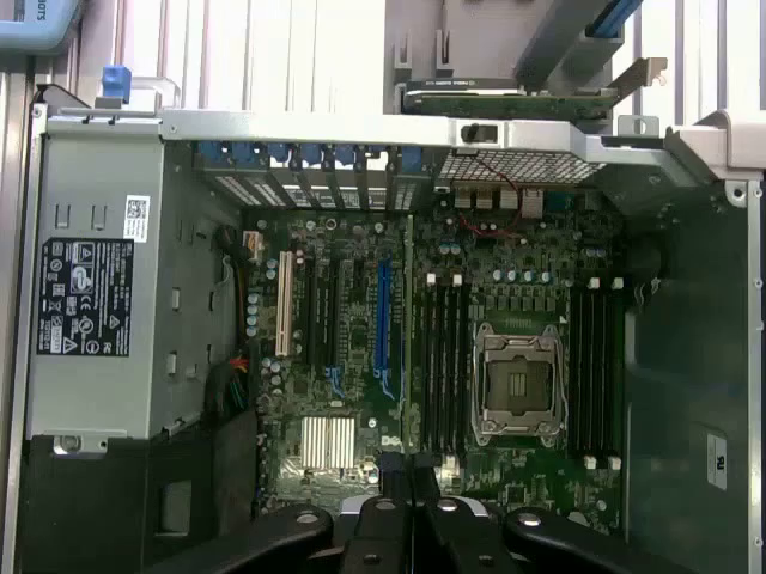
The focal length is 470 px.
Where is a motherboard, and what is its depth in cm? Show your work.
Location: (500, 383)
Edge pixels: (251, 356), (620, 361)
Span in the image = √((620 - 251)² + (361 - 356)²) = 369 px
Real span ≈ 31.4 cm
Distance from the camera = focal length · real span / span in the image = 470 · 31.4 / 369 = 40.0 cm
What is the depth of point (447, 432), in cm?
39.6
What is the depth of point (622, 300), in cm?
40.4
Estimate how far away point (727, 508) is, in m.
0.270
